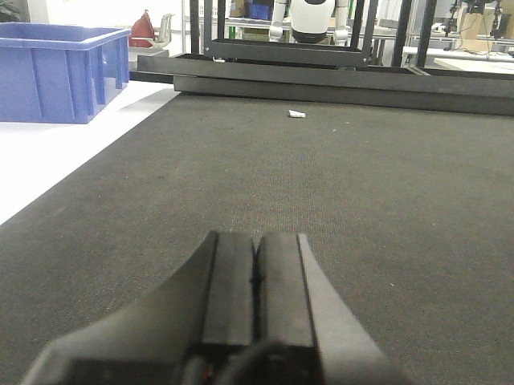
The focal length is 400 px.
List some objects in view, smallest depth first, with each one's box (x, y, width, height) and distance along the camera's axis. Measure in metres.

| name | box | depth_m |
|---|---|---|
| blue plastic bin | [0, 22, 130, 102] | 0.783 |
| small white object | [288, 110, 18, 8] | 0.830 |

